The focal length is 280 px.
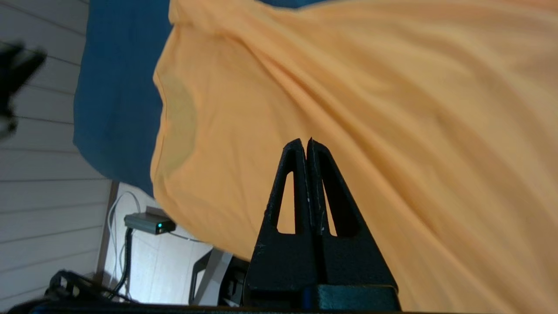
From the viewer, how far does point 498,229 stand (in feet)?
0.742

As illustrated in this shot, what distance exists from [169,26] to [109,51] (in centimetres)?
16.5

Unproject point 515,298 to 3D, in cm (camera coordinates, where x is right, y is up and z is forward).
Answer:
(18.7, -11.3, 22.5)

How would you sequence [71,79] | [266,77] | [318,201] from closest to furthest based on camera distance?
[318,201] → [266,77] → [71,79]

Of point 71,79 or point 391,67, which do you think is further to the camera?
point 71,79

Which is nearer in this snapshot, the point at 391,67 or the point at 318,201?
the point at 318,201

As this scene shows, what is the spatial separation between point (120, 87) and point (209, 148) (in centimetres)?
23.8

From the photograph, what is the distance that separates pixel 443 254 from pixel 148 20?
0.519 m

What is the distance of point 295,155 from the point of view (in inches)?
4.55

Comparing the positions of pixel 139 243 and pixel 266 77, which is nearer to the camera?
pixel 266 77

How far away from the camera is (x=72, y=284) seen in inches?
24.66

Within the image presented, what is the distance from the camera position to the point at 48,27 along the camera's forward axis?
3.430 ft

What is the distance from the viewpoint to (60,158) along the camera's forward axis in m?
1.288

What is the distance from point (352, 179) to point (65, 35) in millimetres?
1310

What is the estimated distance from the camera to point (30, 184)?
1.202 metres

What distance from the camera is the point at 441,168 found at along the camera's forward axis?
0.246 metres

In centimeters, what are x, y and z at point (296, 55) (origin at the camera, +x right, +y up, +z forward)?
(1.8, 11.5, 32.1)

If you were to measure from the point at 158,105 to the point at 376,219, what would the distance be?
0.356 m

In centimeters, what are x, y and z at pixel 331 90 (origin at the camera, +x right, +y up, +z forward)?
(5.3, 7.1, 30.0)

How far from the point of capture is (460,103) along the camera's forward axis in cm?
23.8

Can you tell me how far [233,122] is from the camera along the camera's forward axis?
1.203 ft

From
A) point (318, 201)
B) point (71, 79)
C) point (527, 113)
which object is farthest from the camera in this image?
point (71, 79)

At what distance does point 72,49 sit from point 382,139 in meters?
1.331
